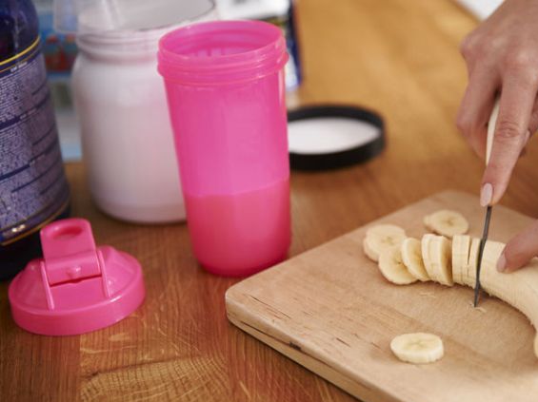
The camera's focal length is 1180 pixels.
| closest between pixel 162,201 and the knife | the knife |
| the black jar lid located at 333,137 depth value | 104.0 centimetres |
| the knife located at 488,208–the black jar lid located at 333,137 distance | 29.5 centimetres |
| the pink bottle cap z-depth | 78.6 centimetres |
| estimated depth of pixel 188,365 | 75.3 centimetres |
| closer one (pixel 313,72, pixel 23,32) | pixel 23,32 |
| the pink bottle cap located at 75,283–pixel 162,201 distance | 13.4 centimetres |
